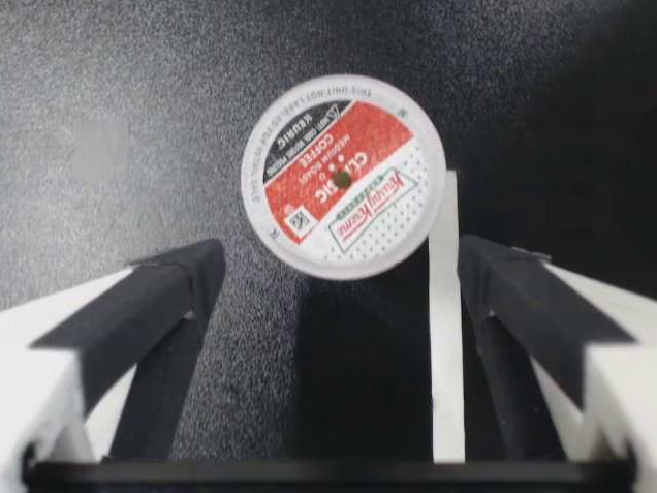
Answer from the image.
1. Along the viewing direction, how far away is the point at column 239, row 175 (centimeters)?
As far as I can tell, the point at column 239, row 175 is 20.4 cm from the camera.
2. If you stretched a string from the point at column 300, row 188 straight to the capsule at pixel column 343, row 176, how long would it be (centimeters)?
Taking depth into account, the point at column 300, row 188 and the capsule at pixel column 343, row 176 are 1.1 cm apart.
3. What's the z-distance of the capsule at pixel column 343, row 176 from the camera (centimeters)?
The range from the camera to the capsule at pixel column 343, row 176 is 16.3 cm.
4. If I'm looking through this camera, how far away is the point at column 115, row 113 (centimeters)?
The distance from the camera to the point at column 115, row 113 is 21.0 cm.
